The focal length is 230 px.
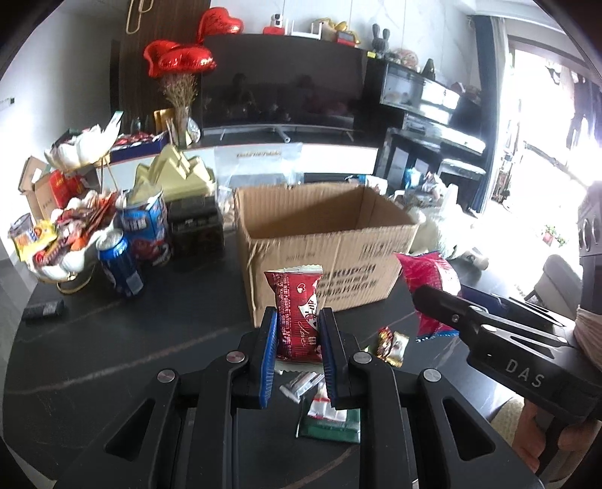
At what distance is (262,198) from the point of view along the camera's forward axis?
351 mm

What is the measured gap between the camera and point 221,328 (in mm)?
316

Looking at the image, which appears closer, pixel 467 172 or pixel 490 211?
pixel 467 172

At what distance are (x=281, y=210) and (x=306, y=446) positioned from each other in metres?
0.344

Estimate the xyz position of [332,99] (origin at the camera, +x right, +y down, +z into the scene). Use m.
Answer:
(0.253, -1.173, 1.435)

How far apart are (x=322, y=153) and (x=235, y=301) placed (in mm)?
1310

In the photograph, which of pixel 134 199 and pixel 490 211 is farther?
pixel 490 211

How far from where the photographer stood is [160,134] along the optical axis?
3.628 ft

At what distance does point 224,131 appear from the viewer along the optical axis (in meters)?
1.406

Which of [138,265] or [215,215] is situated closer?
[138,265]

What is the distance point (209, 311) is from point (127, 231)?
0.682 ft

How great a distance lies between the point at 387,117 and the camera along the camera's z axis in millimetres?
1345

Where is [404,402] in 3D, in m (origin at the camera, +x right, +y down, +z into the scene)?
(0.036, 0.050, 0.061)

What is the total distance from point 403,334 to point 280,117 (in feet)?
5.301

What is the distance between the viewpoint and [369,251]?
0.925 feet

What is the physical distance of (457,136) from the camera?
54.68 inches

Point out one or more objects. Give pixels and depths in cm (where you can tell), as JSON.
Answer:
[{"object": "dark box", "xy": [196, 230], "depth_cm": 39.7}, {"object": "open cardboard box", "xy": [324, 230]}, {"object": "blue carton", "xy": [147, 226], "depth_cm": 33.3}, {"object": "small dark remote", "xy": [43, 309]}, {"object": "dark red snack packet", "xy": [297, 305], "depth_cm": 11.7}, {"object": "blue can", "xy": [120, 263], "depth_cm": 28.3}]

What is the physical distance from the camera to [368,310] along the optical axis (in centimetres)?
36.4
